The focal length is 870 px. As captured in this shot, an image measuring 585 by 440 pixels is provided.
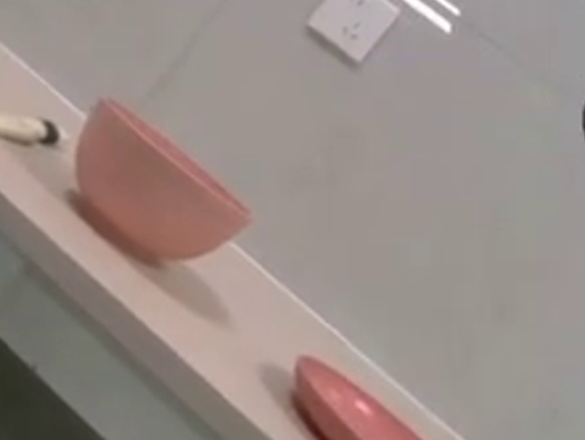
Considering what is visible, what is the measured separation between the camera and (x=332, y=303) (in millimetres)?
1075

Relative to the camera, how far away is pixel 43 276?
19.75 inches

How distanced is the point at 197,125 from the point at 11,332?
0.621 metres

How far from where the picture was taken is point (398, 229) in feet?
3.510

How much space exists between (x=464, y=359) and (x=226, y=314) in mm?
472

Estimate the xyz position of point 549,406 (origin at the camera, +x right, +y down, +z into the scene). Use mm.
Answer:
(289, 209, 1047)

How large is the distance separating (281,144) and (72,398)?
2.059 feet

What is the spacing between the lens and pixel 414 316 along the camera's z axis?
1065 millimetres

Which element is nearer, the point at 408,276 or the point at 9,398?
the point at 9,398

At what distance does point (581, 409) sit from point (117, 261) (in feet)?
2.211

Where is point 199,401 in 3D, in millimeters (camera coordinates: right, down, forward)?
(-53, 98, 487)

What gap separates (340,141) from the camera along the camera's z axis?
3.544 ft

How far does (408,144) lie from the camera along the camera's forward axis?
1.072m

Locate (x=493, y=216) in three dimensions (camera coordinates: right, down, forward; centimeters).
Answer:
(23.5, -0.8, 105.9)

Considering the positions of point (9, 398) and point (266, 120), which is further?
point (266, 120)

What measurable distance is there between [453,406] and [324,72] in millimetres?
427

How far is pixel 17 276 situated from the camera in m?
0.507

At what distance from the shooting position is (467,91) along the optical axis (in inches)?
42.00

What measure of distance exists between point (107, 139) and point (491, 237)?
0.594 meters

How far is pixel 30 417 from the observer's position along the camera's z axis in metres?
0.509
